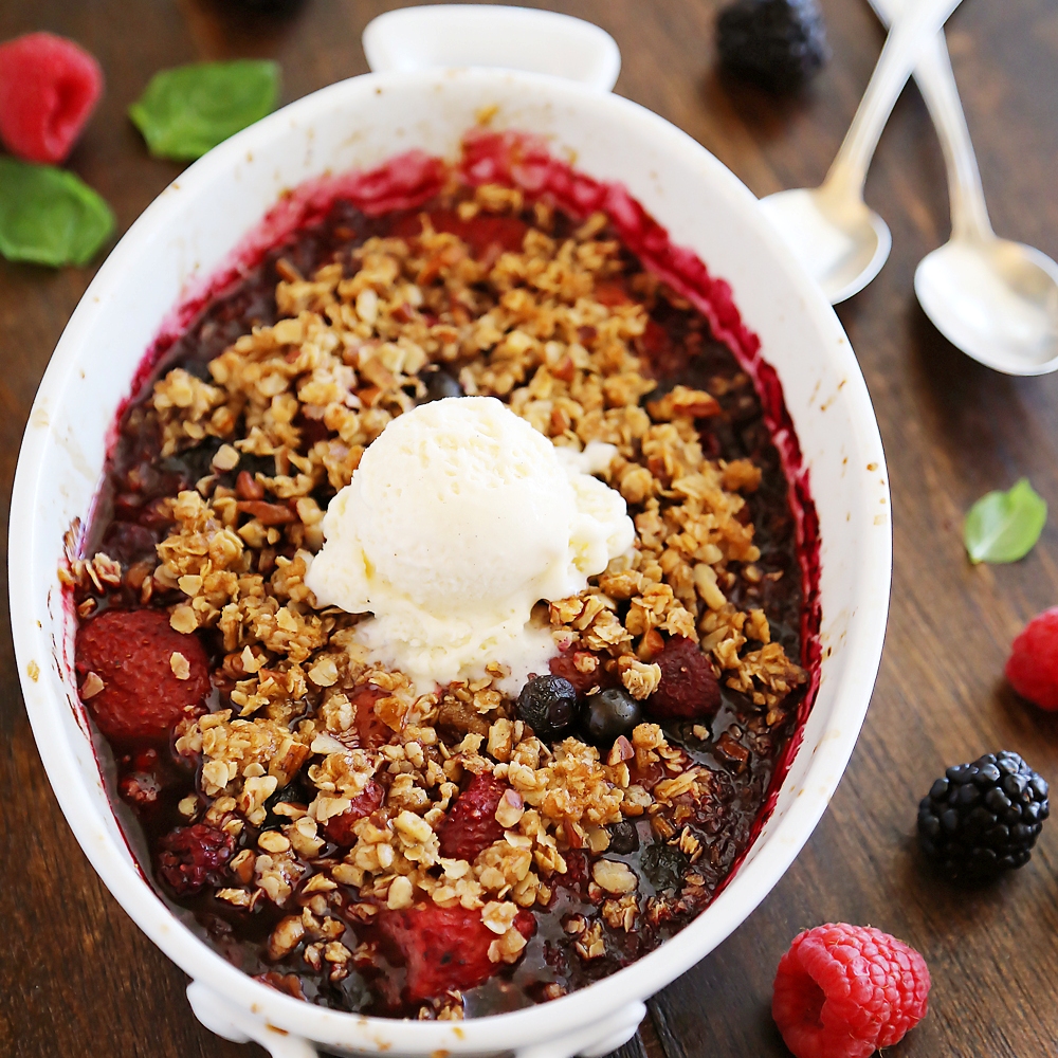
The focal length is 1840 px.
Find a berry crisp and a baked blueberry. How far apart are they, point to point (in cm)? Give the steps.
Berry crisp: pixel (348, 742), depth ≈ 32.9 cm
Baked blueberry: pixel (548, 706), depth ≈ 32.6 cm
Difference in the image plane ≈ 3.6 cm
Depth difference = 32.9 - 32.6 = 0.3 cm
Total distance = √(difference in the image plane² + depth difference²) = √(3.6² + 0.3²) = 3.6 cm
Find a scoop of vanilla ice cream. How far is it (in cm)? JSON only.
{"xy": [464, 540], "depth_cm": 33.0}
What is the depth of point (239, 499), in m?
0.35
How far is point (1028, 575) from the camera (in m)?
0.39
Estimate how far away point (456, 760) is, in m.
0.33
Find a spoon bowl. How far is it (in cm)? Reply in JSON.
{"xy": [832, 238], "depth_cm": 41.5}
